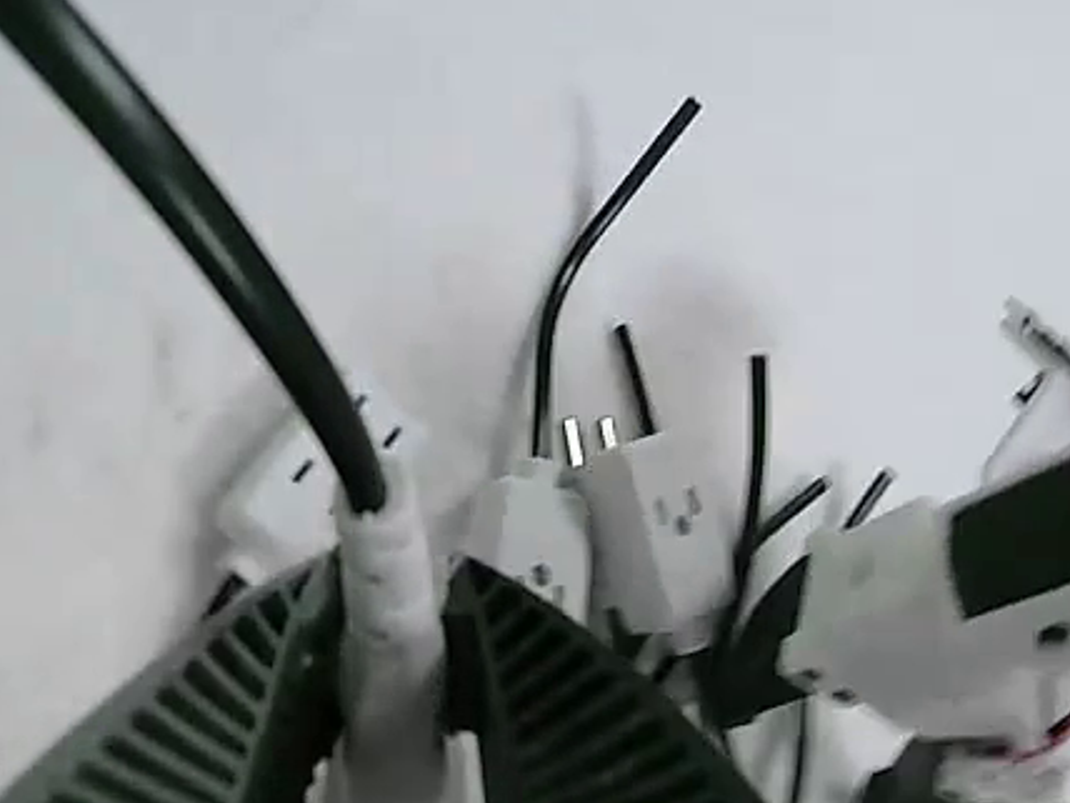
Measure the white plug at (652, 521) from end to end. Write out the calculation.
Actual span ≈ 4.9 cm
Edges: (635, 439), (675, 628)
Span in the image = √((675 − 635)² + (628 − 439)²) = 193 px
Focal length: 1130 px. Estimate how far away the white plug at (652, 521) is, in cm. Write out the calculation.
Distance from the camera = focal length × actual span / span in the image = 1130 × 4.9 / 193 = 28.7 cm
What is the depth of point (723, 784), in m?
0.094
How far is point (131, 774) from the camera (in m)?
0.092
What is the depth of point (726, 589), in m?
0.306
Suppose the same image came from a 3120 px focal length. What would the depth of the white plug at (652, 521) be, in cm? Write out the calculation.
Distance from the camera = focal length × actual span / span in the image = 3120 × 4.9 / 193 = 79.2 cm
